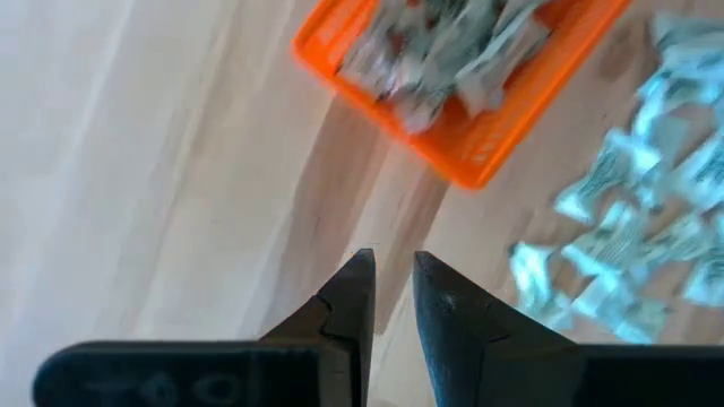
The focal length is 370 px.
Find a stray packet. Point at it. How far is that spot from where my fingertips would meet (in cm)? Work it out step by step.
Where the fingertips would meet: pixel (398, 271), depth ≈ 11.0 cm
Stray packet: pixel (602, 253), depth ≈ 22.3 cm
Ahead = object depth - fingertip depth = 22.3 - 11.0 = 11.3 cm
Right of the fingertips ≈ 13.6 cm
Down from the fingertips ≈ 1.0 cm
Distance = √(ahead² + right² + down²) = √(11.3² + 13.6² + 1.0²) = 17.7 cm
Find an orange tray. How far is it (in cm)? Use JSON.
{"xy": [466, 146], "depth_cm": 21.7}
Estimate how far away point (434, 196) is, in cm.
23.3
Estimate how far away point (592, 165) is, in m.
0.23
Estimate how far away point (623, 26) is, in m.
0.23
